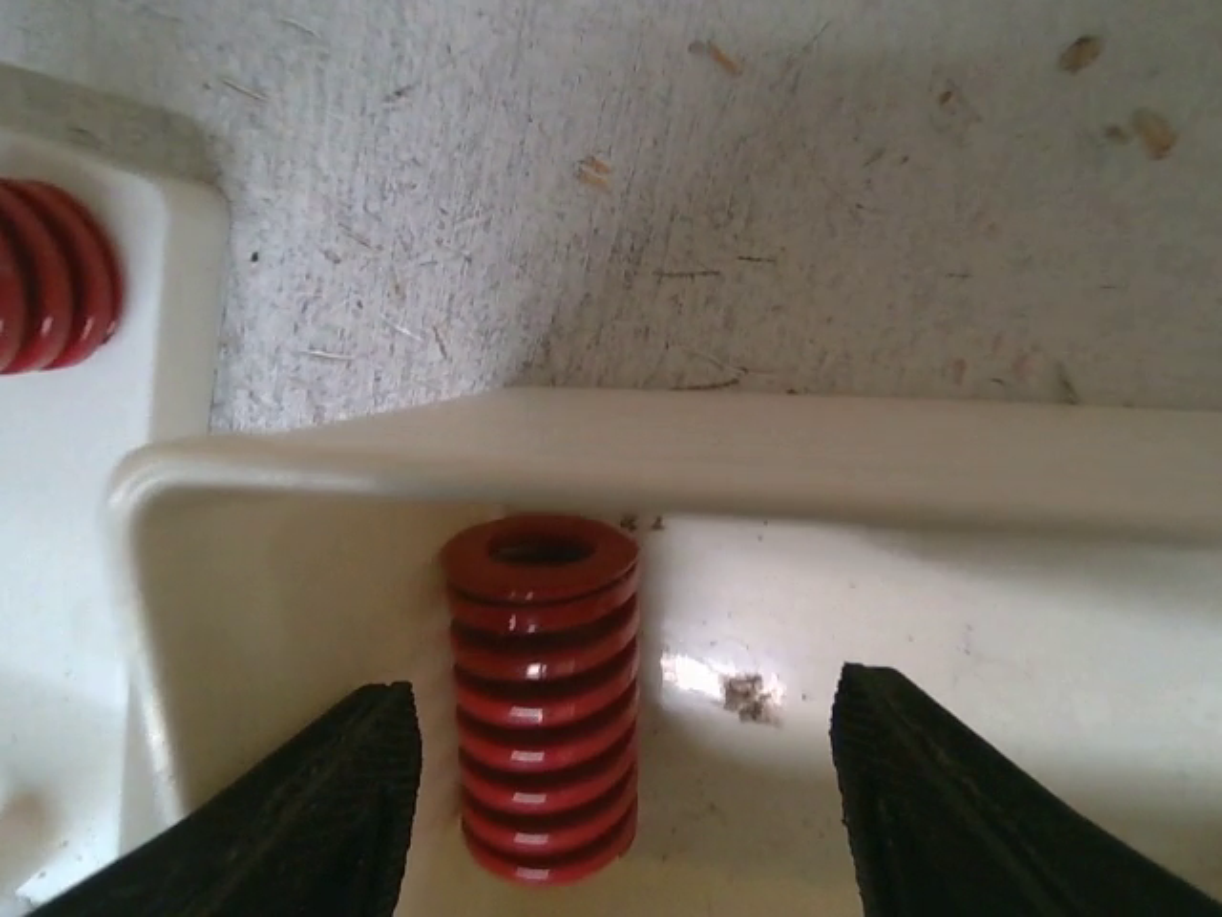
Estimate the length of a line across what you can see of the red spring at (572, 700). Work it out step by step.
Actual size ≈ 2.7 cm
Edge pixels: (459, 700), (636, 700)
Size in the image = 636 − 459 = 177 px
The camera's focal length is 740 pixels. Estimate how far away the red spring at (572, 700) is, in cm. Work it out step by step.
Distance from the camera = focal length × actual size / size in the image = 740 × 2.7 / 177 = 11.3 cm
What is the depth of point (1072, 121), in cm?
9.9
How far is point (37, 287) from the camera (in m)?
0.11
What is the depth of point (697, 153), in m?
0.11
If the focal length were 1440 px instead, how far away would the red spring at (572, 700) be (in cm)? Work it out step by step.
Distance from the camera = focal length × actual size / size in the image = 1440 × 2.7 / 177 = 22.0 cm
